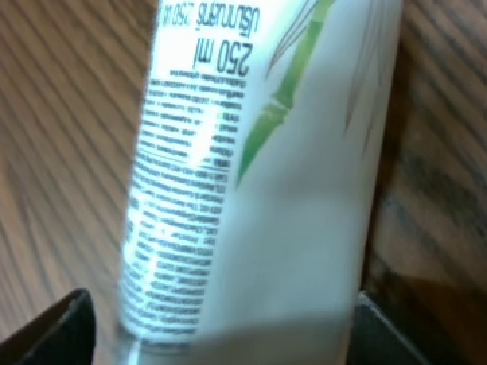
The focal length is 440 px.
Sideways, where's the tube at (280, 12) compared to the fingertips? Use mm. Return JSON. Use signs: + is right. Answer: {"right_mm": 10}
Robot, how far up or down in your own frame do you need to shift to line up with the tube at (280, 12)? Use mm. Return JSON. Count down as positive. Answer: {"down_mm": -62}
